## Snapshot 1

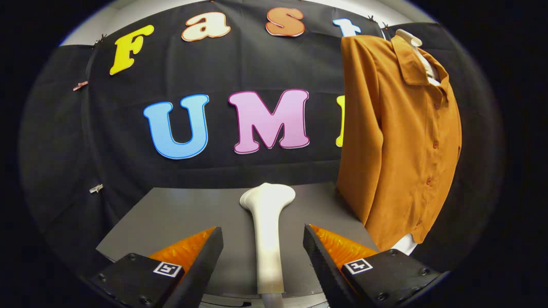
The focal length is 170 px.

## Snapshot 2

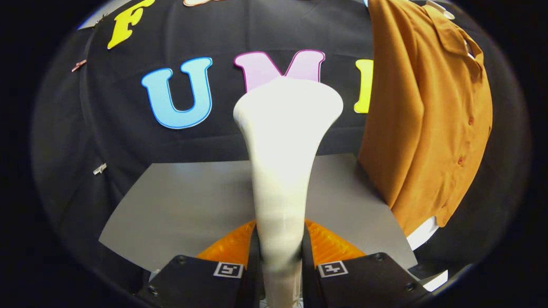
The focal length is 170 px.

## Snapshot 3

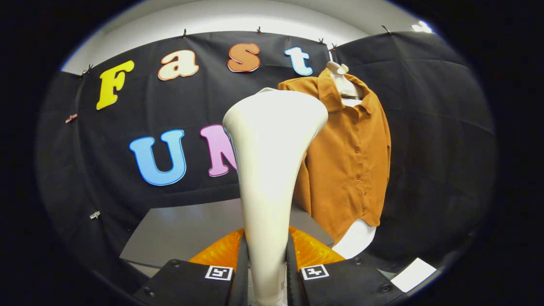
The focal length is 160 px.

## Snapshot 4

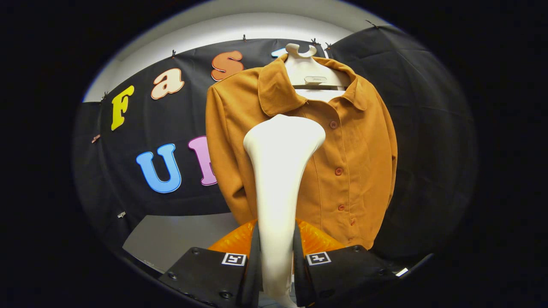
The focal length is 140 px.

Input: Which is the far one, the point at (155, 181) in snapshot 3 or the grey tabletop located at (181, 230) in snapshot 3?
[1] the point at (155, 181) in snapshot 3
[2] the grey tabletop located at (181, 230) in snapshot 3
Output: 1
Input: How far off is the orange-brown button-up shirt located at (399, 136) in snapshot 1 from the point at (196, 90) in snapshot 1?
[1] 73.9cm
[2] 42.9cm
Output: 1
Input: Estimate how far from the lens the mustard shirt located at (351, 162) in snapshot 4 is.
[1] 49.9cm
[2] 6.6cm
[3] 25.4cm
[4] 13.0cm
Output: 3
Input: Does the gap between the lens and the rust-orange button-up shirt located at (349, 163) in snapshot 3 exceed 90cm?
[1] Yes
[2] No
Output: 2
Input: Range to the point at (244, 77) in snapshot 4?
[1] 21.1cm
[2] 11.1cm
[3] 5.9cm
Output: 1
